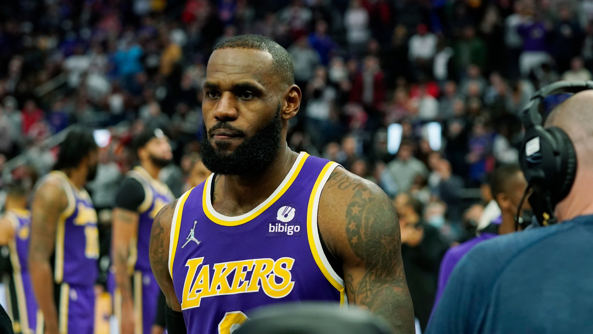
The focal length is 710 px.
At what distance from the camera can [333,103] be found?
50.0ft

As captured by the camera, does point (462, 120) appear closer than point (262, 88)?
No

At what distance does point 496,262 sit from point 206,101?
154cm

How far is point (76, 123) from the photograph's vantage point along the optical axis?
16547 mm

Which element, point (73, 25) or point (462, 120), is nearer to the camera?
point (462, 120)

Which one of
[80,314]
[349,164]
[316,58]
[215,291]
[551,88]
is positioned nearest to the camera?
[551,88]

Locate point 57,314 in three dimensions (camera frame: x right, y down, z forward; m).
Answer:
(-1.91, 1.17, 5.70)

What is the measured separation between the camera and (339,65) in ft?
52.1

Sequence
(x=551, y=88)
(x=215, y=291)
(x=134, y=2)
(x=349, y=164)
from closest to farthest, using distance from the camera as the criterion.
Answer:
(x=551, y=88)
(x=215, y=291)
(x=349, y=164)
(x=134, y=2)

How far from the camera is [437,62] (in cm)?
1547

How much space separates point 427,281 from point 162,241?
406cm

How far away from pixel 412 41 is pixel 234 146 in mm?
13881

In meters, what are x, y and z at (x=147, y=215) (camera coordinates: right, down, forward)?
(-1.22, 0.40, 5.88)

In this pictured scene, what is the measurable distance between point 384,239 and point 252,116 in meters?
0.72

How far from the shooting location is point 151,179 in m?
5.98

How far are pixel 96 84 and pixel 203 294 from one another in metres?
15.8

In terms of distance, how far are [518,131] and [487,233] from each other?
322 inches

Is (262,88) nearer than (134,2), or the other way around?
(262,88)

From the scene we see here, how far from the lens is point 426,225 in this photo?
23.5 ft

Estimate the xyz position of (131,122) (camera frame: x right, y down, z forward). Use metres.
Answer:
(-3.71, -1.01, 16.09)

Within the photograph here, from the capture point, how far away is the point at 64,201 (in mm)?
5699

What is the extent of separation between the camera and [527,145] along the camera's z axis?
199cm

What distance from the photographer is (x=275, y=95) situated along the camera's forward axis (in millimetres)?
2902
